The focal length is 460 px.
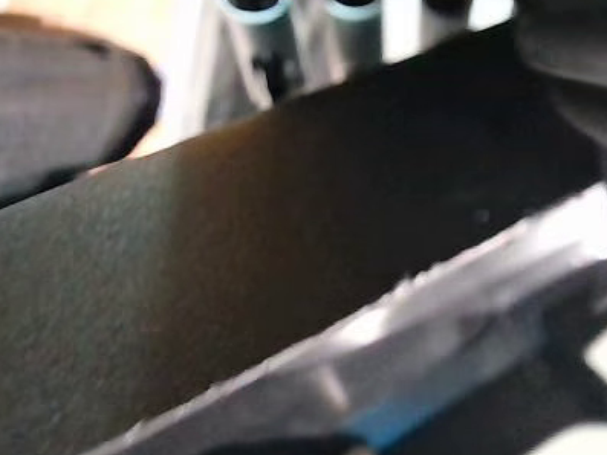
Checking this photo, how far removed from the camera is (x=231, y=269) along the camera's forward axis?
0.228ft

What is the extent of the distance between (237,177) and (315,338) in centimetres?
2.9

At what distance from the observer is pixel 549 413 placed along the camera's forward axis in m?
0.130

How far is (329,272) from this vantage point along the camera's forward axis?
0.067 meters

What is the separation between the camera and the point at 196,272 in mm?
70

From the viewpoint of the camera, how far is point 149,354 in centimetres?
6.6

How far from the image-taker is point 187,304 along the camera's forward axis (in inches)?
2.70

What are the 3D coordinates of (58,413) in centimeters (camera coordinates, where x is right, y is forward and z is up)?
(-2.9, 6.4, -2.3)

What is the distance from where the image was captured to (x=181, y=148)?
0.080 m

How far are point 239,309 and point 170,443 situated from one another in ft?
0.155

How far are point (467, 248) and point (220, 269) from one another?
3.8cm

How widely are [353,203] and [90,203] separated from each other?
4.0 centimetres

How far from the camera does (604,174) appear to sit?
64 mm

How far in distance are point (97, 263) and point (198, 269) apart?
1.5 cm

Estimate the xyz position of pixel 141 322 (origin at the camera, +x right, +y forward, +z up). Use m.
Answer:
(-0.021, 0.068, -0.013)

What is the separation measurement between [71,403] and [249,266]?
1.06 inches

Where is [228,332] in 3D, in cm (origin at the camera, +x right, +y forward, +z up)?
(-1.0, 6.5, -1.4)

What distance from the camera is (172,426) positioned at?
0.099 metres
